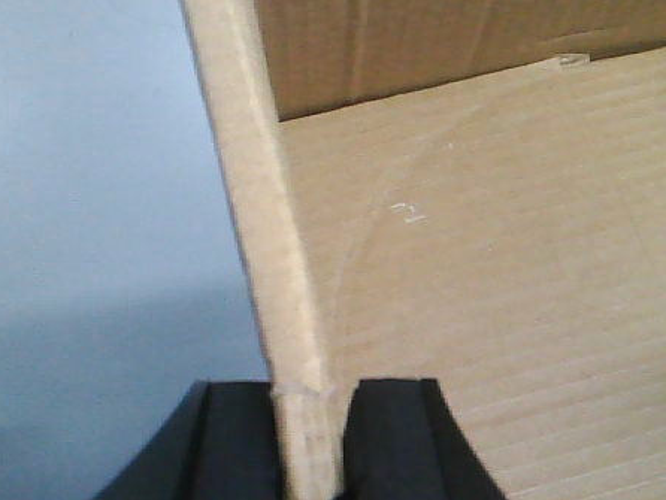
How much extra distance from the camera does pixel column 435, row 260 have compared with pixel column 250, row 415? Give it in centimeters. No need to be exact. Roughly 21 cm.
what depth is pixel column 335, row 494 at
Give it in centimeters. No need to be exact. Roughly 9 cm.
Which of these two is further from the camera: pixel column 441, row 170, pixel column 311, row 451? Pixel column 441, row 170.
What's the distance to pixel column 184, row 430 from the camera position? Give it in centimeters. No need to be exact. Roughly 9 cm.
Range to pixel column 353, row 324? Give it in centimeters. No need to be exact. Roughly 29 cm.
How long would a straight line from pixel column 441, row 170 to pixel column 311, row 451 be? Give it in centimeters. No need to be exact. Roughly 24 cm.
